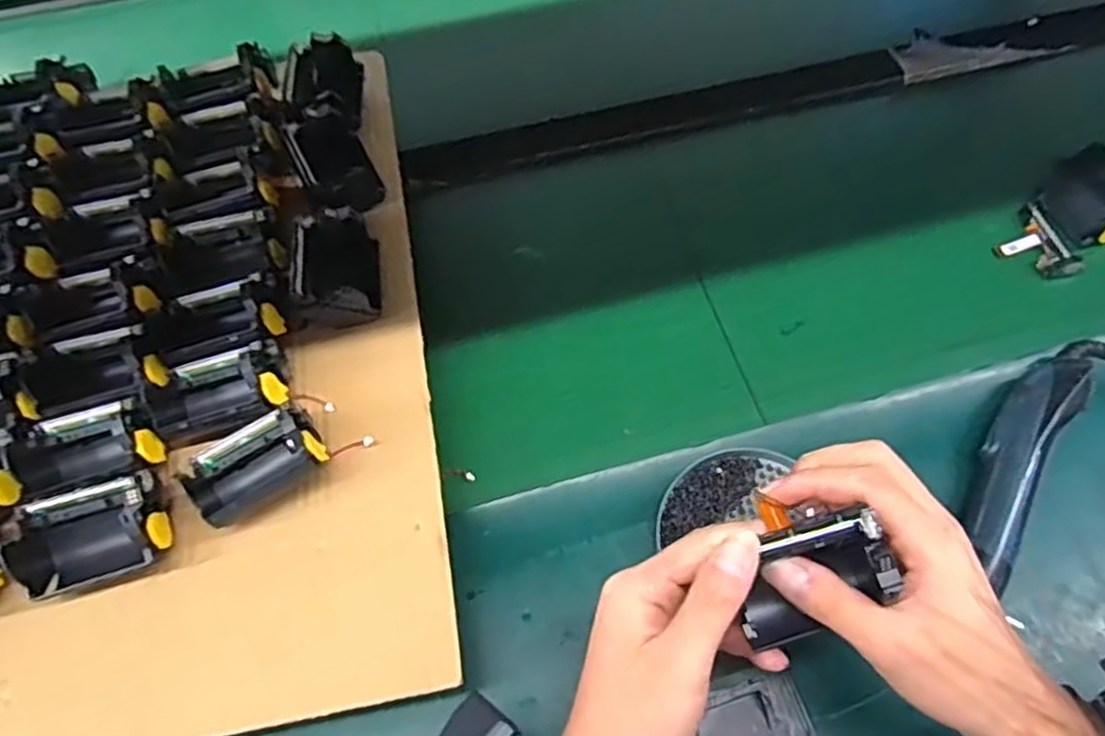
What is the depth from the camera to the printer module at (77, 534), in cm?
39.8
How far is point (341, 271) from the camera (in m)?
0.460
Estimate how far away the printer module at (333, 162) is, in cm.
52.0
